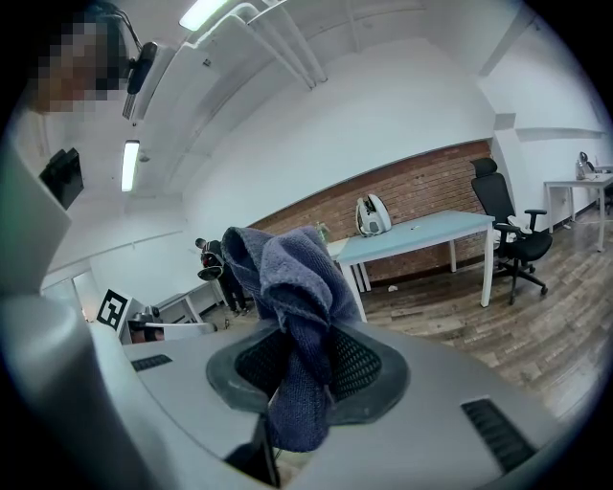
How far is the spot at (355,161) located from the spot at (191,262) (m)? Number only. 3.95
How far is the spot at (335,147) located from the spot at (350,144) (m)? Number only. 0.17
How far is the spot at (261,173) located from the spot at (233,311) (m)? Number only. 2.63
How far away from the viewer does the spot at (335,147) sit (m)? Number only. 1.46
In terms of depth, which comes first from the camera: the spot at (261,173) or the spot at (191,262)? spot at (261,173)
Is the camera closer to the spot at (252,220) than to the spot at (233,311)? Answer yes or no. Yes
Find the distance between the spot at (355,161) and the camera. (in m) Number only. 1.42
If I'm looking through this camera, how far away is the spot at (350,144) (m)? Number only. 1.39
